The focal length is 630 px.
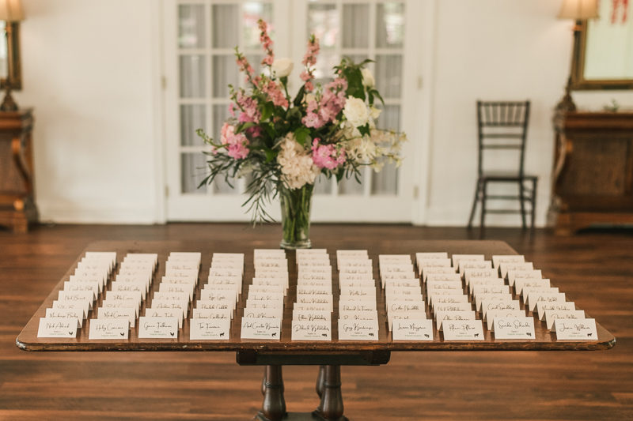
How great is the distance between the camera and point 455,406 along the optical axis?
2.34 m

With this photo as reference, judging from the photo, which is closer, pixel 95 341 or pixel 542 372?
pixel 95 341

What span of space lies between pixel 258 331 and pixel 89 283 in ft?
1.61

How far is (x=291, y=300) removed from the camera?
158 cm

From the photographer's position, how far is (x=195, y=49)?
4.92 metres

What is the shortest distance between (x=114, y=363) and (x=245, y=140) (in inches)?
52.4

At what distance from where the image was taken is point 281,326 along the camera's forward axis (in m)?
1.44

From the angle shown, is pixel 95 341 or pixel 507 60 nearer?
pixel 95 341

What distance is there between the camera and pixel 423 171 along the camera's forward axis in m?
5.05

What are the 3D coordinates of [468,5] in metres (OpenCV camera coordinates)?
(1.17, -1.59, 4.85)

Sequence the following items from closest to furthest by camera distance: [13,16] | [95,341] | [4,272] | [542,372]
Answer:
1. [95,341]
2. [542,372]
3. [4,272]
4. [13,16]

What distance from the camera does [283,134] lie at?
6.22 feet

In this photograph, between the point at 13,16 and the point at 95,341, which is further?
the point at 13,16

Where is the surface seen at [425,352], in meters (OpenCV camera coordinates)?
(0.49, 0.64, 2.81)

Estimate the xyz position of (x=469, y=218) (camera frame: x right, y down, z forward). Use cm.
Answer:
(123, 6, 505)

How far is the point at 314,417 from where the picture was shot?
80.5 inches

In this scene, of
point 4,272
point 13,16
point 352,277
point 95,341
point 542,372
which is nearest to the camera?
point 95,341

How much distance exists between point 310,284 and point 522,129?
382 centimetres

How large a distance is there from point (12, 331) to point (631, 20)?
4.73 meters

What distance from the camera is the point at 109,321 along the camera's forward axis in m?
1.38

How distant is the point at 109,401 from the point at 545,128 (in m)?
3.97

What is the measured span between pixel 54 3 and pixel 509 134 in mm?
3674

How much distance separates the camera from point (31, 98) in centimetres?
499
